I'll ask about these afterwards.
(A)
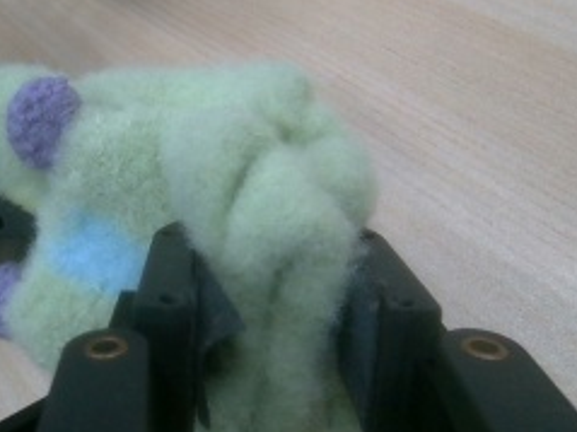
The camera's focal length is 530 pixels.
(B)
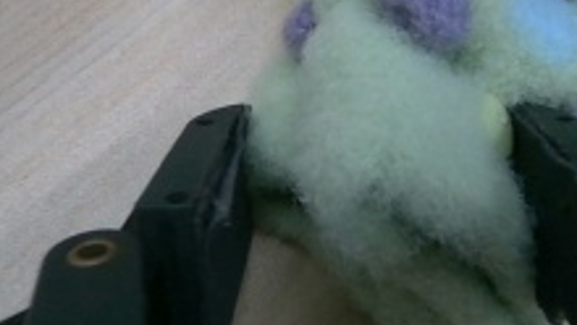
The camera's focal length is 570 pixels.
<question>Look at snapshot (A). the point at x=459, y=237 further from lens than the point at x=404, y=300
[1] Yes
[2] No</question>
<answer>[1] Yes</answer>
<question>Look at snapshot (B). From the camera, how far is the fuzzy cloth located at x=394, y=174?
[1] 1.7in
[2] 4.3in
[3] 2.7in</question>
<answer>[3] 2.7in</answer>
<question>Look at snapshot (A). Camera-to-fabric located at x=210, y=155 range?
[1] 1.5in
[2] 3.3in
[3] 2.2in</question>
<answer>[2] 3.3in</answer>
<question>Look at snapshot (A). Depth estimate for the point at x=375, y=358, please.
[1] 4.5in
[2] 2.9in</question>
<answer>[2] 2.9in</answer>
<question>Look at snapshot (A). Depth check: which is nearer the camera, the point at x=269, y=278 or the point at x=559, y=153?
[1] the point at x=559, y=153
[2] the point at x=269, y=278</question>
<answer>[2] the point at x=269, y=278</answer>
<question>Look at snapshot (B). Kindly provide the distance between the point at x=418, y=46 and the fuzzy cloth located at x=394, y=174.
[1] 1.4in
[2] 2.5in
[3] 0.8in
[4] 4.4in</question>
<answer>[3] 0.8in</answer>
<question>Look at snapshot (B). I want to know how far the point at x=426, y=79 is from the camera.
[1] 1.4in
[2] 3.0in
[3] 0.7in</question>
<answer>[2] 3.0in</answer>
